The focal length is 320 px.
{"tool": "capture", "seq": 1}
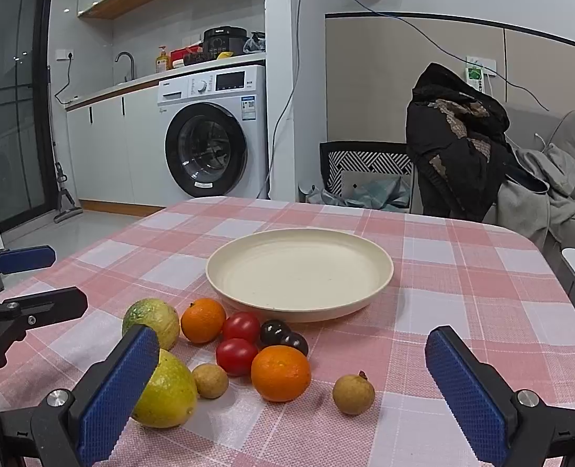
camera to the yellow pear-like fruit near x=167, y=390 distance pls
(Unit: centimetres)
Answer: Its depth is about 16.0 cm.
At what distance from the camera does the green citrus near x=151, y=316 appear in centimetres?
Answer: Somewhere near 22.3 cm.
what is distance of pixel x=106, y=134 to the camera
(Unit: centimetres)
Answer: The depth is 191.4 cm.
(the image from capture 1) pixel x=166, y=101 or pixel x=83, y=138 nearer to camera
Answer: The nearer one is pixel x=166, y=101.
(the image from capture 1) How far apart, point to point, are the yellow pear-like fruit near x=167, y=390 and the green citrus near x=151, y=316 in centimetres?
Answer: Around 7.6 cm.
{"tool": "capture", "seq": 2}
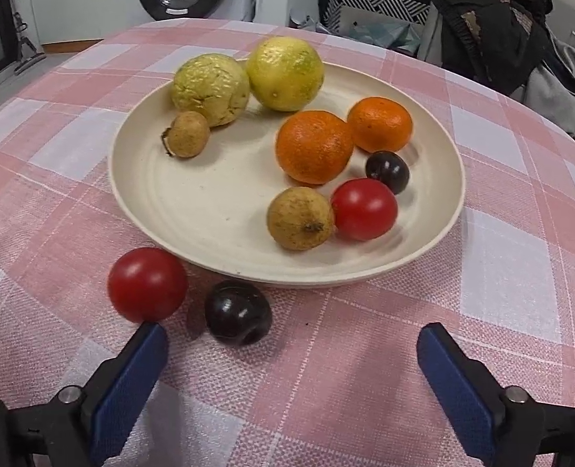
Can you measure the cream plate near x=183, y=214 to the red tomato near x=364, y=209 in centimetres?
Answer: They're about 8.7 cm apart.
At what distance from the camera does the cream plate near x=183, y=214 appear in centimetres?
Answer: Close to 15.3 cm.
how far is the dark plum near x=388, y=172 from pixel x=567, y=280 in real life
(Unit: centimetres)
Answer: 14.1 cm or so.
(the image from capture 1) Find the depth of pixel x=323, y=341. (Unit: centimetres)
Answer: 25.4 cm or so.
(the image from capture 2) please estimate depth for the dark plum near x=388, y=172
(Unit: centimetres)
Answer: Around 15.4 cm.
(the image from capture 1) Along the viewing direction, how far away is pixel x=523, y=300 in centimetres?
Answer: 27.4 cm from the camera.
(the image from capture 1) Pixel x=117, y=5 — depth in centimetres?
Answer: Pixel x=117, y=5 sits about 180.6 cm away.
